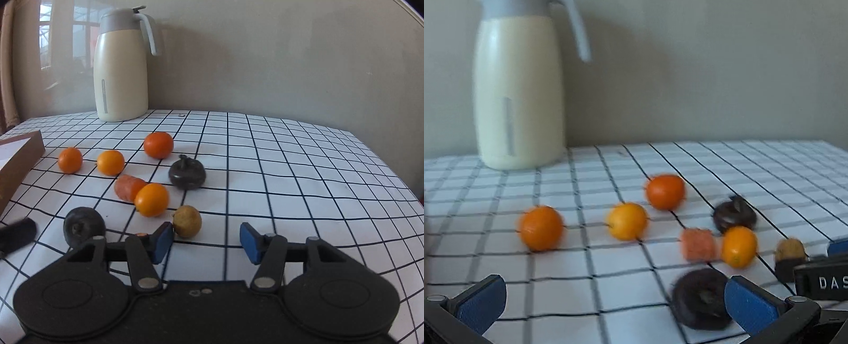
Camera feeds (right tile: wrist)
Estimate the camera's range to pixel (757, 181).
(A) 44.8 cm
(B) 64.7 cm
(A) 44.8 cm
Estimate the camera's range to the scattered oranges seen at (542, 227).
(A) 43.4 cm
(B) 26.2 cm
(B) 26.2 cm
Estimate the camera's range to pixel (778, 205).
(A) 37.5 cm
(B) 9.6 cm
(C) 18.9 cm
(A) 37.5 cm
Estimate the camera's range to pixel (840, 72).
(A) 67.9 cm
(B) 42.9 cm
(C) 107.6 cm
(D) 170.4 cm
(A) 67.9 cm
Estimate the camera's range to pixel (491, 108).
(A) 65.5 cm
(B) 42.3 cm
(B) 42.3 cm
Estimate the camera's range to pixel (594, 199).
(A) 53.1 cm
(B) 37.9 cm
(B) 37.9 cm
